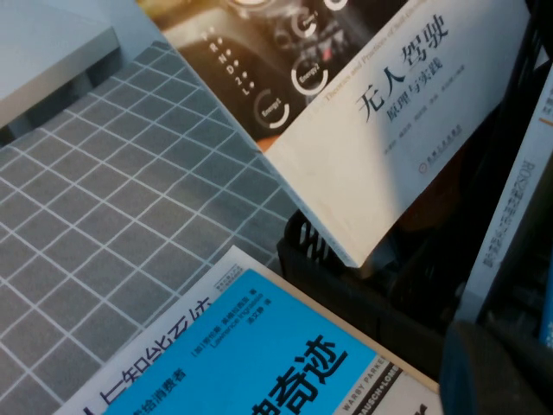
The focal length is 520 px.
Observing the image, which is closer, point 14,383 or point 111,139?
point 14,383

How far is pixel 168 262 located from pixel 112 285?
0.053m

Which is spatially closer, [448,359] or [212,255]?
[448,359]

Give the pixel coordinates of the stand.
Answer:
(363, 286)

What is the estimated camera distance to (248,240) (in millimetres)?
490

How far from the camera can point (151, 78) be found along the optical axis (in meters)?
0.692

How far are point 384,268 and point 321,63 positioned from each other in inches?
6.90

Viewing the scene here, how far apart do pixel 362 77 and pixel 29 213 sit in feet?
1.328

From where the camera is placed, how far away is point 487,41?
32.8cm

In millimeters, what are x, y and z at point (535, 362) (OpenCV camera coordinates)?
(47, 26, 95)

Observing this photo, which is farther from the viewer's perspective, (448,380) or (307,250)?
(307,250)

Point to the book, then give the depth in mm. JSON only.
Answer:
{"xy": [371, 130], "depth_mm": 299}

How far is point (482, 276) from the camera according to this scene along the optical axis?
0.310 m

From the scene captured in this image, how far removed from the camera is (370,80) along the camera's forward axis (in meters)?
0.293

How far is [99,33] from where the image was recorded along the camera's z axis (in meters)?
0.754

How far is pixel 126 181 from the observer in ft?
1.858

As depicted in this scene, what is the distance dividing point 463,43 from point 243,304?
0.712 ft

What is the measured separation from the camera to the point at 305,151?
280mm

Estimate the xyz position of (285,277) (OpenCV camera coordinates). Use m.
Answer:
(0.008, 0.044, 0.394)
